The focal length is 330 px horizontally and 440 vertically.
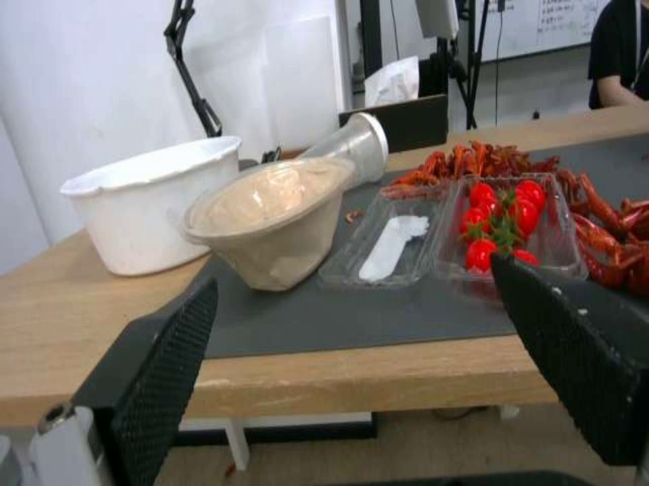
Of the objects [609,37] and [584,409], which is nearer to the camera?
[584,409]

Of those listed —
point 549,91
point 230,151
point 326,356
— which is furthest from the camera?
point 549,91

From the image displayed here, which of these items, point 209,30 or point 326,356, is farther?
point 209,30

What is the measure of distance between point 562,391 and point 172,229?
39.5 centimetres

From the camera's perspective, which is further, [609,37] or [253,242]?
[609,37]

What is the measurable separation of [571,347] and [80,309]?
0.453m

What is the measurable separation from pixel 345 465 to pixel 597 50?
1863mm

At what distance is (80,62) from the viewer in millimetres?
827

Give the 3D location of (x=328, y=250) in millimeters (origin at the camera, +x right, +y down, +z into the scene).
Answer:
(3, 2, 348)

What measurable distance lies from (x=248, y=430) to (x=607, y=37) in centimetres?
207.2

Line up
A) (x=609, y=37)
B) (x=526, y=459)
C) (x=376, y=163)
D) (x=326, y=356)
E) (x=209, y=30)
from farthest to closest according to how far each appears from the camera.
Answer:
1. (x=609, y=37)
2. (x=526, y=459)
3. (x=209, y=30)
4. (x=376, y=163)
5. (x=326, y=356)

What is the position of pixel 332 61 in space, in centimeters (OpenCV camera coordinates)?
(1.6, -31.7, 74.3)

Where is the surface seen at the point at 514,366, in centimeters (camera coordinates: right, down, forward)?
(11.3, 5.3, 19.6)

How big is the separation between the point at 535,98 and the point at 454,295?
2822 mm

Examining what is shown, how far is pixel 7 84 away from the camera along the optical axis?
0.859m

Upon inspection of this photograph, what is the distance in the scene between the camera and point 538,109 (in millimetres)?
2500

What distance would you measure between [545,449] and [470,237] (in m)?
0.988

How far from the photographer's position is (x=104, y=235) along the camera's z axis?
388 mm

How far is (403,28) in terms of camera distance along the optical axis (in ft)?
8.003

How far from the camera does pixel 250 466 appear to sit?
1086mm

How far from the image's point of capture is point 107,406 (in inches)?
2.69

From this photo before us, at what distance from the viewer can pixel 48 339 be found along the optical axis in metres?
0.333

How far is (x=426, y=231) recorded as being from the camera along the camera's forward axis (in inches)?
13.62
